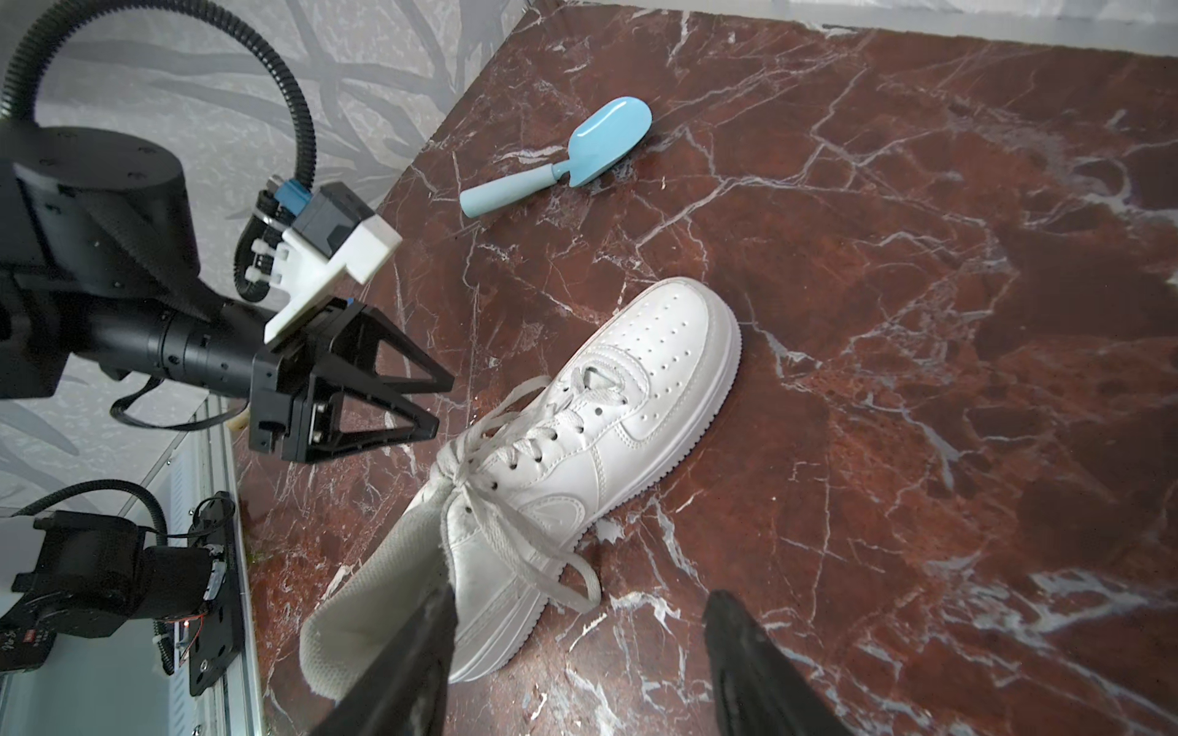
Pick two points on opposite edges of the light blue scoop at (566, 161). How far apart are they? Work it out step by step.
True size ~ 19.4 cm
Edges: (476, 216), (649, 111)
Size in the image = sqrt((649 - 476)**2 + (216 - 111)**2) = 202 px
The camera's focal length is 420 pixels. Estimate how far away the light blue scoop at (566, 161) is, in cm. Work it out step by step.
Depth = focal length * true size / size in the image = 420 * 19.4 / 202 = 40.3 cm
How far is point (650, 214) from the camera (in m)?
0.340
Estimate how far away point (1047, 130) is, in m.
0.223
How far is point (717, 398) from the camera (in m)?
0.245
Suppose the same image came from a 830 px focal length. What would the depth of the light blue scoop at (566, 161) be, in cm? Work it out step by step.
Depth = focal length * true size / size in the image = 830 * 19.4 / 202 = 79.7 cm
